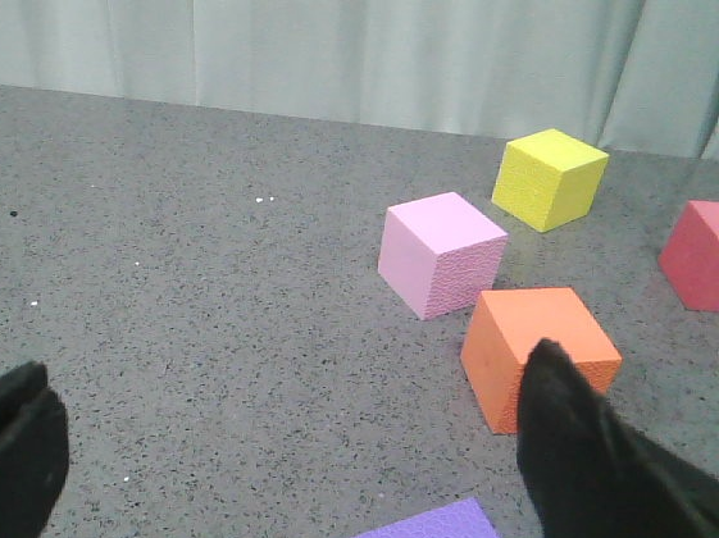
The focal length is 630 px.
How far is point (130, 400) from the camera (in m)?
0.38
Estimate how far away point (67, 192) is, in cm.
55.5
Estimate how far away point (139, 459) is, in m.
0.34
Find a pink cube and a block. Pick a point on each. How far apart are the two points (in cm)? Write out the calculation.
Pink cube: pixel (688, 259), depth ~ 47.6 cm
Block: pixel (553, 172), depth ~ 51.5 cm
Offset across the image ~ 11.3 cm
Depth offset = 51.5 - 47.6 = 3.9 cm
Straight-line distance = sqrt(offset across the image**2 + depth offset**2) = sqrt(11.3**2 + 3.9**2) = 12.0 cm
